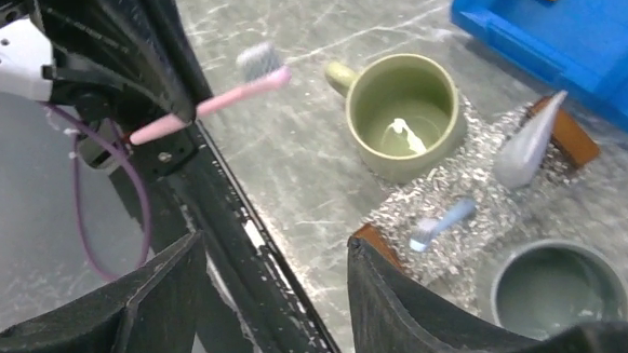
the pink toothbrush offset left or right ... left 4 millimeters
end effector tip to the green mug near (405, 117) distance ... 352 millimeters
